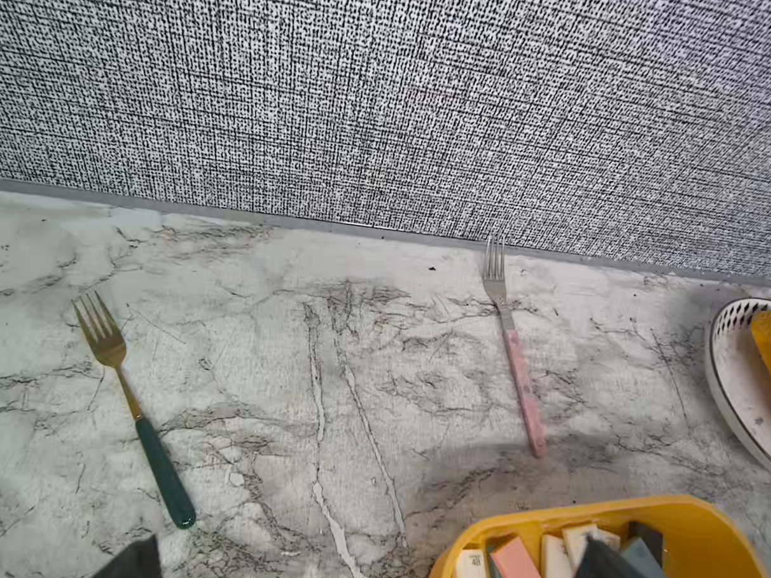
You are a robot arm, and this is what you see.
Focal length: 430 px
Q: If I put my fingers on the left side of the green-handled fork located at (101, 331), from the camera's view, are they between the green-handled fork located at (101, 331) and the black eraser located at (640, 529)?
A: no
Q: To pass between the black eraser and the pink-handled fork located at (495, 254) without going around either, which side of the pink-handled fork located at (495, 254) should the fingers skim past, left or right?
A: right
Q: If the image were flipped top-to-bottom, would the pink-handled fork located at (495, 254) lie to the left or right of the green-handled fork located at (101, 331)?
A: right
